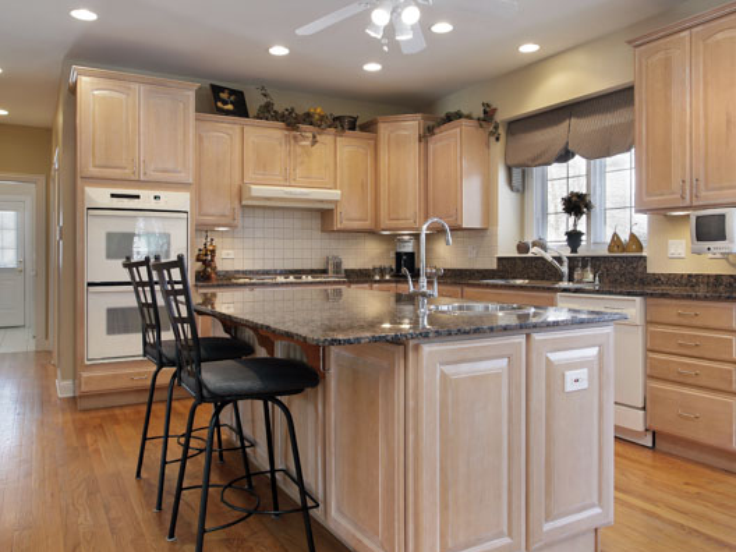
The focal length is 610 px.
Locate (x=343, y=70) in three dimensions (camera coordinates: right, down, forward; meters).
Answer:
(-0.20, -1.74, 5.14)

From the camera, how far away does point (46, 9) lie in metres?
3.82

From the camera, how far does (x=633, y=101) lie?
410 cm

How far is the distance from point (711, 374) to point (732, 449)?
0.37 meters

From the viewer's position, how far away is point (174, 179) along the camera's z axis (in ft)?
15.2

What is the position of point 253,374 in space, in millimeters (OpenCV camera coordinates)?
(-402, 344, 2140)

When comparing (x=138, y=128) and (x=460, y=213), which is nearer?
(x=138, y=128)

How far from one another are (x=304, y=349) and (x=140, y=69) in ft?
12.4

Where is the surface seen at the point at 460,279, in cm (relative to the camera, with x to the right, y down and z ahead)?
(88, 3, 572)

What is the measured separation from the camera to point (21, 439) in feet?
11.9

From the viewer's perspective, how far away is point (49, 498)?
8.94 feet

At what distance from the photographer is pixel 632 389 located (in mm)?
3455

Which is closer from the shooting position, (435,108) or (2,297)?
(435,108)

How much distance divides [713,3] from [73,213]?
4.60m

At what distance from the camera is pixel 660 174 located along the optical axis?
140 inches

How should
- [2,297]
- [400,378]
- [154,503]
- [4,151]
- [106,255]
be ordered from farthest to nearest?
1. [2,297]
2. [4,151]
3. [106,255]
4. [154,503]
5. [400,378]

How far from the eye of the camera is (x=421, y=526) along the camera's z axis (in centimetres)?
170

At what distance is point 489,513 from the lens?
1.84 metres

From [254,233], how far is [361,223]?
1.00 metres

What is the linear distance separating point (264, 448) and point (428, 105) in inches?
171

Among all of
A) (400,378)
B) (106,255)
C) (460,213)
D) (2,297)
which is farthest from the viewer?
(2,297)

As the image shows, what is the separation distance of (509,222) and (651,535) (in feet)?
11.0
